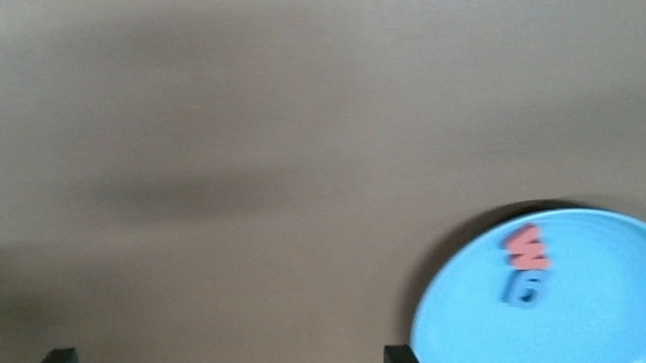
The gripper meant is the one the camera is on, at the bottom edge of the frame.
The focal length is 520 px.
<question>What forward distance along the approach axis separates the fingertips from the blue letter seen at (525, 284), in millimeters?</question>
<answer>197 mm ahead.</answer>
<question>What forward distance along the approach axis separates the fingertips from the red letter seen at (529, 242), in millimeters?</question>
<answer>191 mm ahead.</answer>
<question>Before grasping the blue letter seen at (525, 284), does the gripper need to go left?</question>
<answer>No.</answer>
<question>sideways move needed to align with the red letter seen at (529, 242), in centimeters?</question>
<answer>19 cm right, more or less.</answer>
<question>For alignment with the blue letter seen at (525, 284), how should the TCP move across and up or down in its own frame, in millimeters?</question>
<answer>Go 197 mm right and 48 mm down.</answer>
